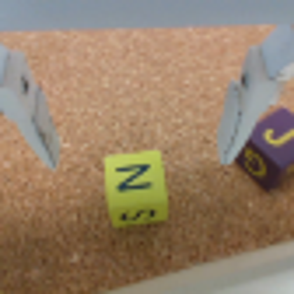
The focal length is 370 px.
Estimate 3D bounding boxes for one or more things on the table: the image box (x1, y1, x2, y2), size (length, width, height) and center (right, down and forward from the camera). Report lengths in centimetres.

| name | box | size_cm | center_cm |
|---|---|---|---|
| yellow letter cube | [105, 150, 168, 228] | [3.6, 3.5, 3.5] | [-0.7, 2.8, 23.1] |

